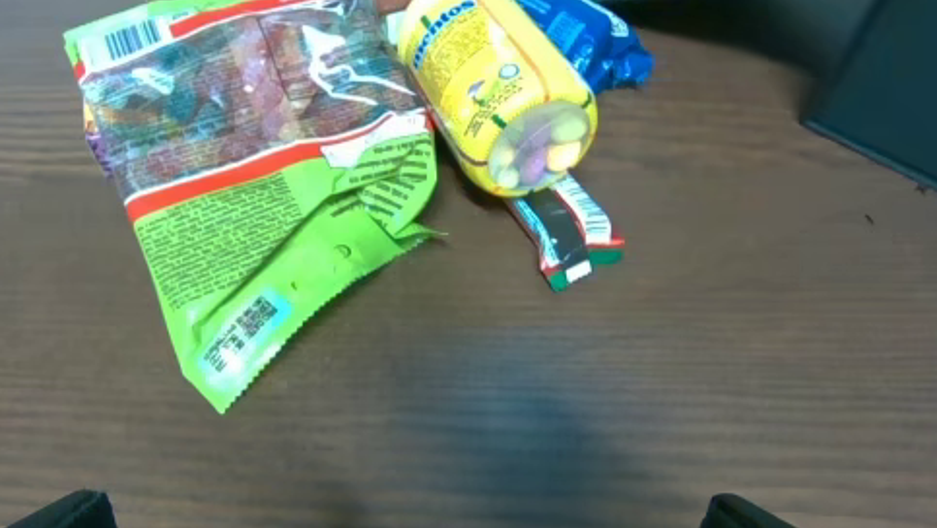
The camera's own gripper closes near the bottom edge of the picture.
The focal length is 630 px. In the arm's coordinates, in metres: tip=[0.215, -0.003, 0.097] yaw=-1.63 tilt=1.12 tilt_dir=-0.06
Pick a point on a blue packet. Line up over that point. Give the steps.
Blue packet: at (586, 32)
Where the gripper would land: below the image
Gap right in the image ~ 0.091 m
Gap up in the image ~ 0.264 m
Image right, in the arm's axes = (cos(yaw), sin(yaw)) = (cos(-1.63), sin(-1.63)) = (-0.059, -0.998)
Image up, in the arm's axes = (-sin(yaw), cos(yaw)) = (0.998, -0.059)
Move = gap right * image right + gap up * image up = 0.091 * (-0.059, -0.998) + 0.264 * (0.998, -0.059) = (0.258, -0.106) m
New position = tip + move = (0.215, -0.003) + (0.258, -0.106) = (0.473, -0.109) m
Length of the move = sqrt(0.258**2 + (-0.106)**2) = 0.279 m
Lined up before the move (within 0.02 m)? 0.279 >= 0.02, so no
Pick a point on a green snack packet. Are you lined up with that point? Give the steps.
Green snack packet: at (255, 107)
Where the gripper would land: below the image
Gap right in the image ~ -0.060 m
Gap up in the image ~ 0.190 m
Image right, in the arm's axes = (cos(yaw), sin(yaw)) = (cos(-1.63), sin(-1.63)) = (-0.059, -0.998)
Image up, in the arm's axes = (-sin(yaw), cos(yaw)) = (0.998, -0.059)
Move = gap right * image right + gap up * image up = -0.060 * (-0.059, -0.998) + 0.190 * (0.998, -0.059) = (0.193, 0.049) m
New position = tip + move = (0.215, -0.003) + (0.193, 0.049) = (0.408, 0.046) m
Length of the move = sqrt(0.193**2 + 0.049**2) = 0.199 m
Lined up (within 0.02 m)? 0.199 >= 0.02, so no
